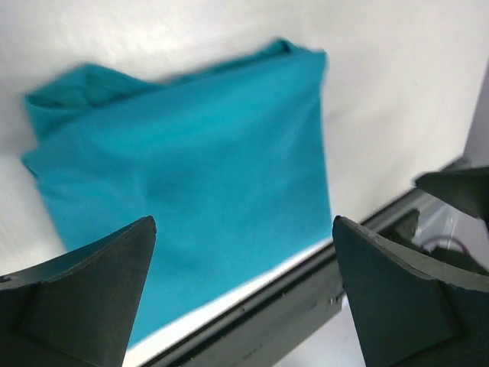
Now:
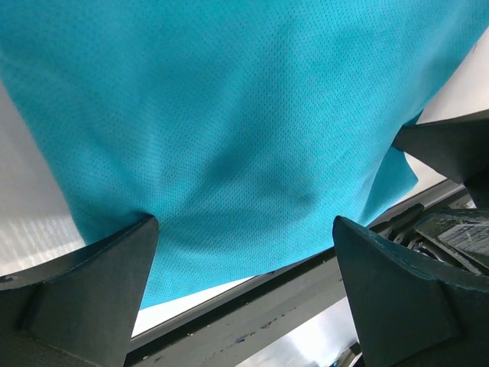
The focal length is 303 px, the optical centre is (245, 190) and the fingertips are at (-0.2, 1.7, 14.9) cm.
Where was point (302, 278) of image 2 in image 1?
[270, 309]
